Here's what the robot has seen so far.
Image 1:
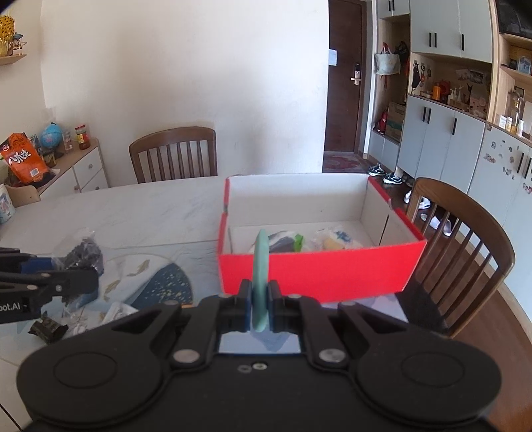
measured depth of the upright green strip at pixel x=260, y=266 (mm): 130
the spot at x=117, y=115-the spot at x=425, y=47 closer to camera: spot at x=117, y=115
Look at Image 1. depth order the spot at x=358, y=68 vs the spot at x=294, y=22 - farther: spot at x=358, y=68
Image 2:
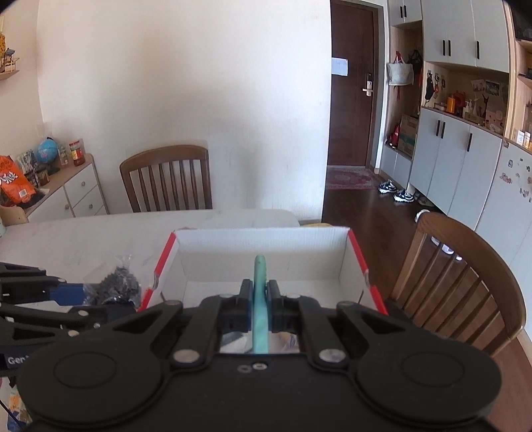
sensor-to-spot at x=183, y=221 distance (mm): 589
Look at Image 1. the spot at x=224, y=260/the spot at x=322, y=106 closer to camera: spot at x=224, y=260
